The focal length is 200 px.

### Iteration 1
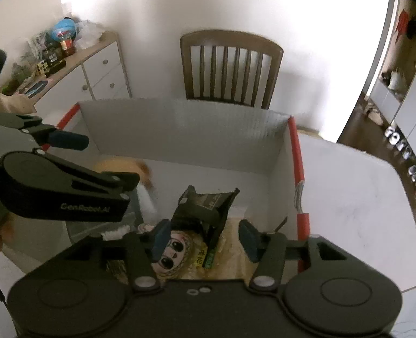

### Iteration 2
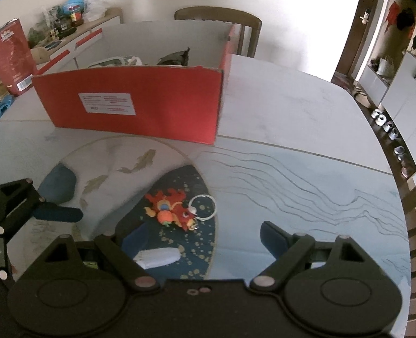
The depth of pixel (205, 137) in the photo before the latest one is 24.7 centimetres.
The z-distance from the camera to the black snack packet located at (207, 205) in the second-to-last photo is 17.3 centimetres.
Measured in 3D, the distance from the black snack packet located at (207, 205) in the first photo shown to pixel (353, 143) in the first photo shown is 193.4 centimetres.
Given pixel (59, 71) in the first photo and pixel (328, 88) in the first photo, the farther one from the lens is pixel (328, 88) in the first photo.
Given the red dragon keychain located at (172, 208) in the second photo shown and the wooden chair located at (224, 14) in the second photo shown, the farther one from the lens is the wooden chair.
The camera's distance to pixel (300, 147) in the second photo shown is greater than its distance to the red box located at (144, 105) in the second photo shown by 5.3 centimetres.
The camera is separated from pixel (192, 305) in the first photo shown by 4.6 centimetres.
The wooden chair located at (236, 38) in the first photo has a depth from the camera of 74.5 centimetres.
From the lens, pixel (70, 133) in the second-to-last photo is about 17.6 centimetres away.
